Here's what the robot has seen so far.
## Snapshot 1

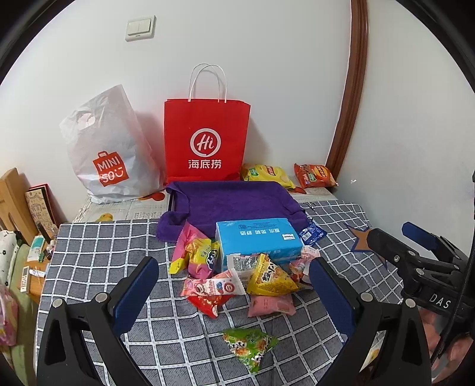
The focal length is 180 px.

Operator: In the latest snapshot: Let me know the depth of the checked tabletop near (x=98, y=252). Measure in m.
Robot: approx. 0.300 metres
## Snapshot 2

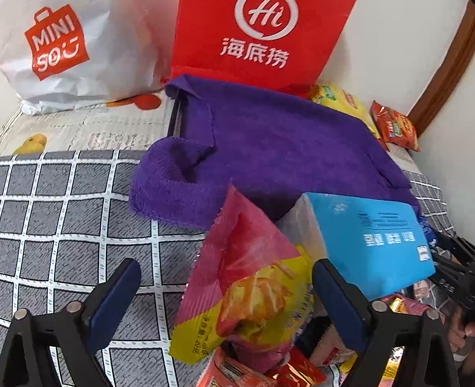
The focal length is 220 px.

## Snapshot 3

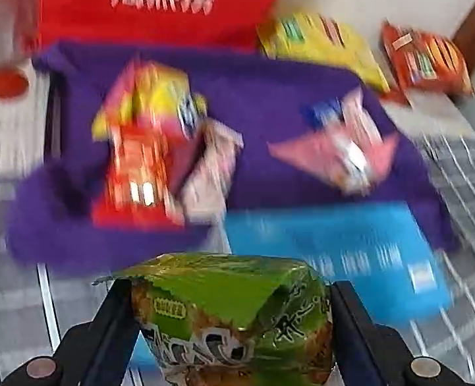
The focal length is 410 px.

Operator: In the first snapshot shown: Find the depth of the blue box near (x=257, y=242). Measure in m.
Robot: approx. 0.318 metres
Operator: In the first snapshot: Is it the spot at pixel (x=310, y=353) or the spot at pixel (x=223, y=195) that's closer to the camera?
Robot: the spot at pixel (x=310, y=353)
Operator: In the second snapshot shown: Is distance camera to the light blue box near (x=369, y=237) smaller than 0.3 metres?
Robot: yes
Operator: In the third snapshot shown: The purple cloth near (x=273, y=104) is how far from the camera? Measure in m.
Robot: approx. 0.405 metres
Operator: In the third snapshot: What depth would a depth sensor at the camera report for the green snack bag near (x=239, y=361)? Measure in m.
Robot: approx. 0.090 metres
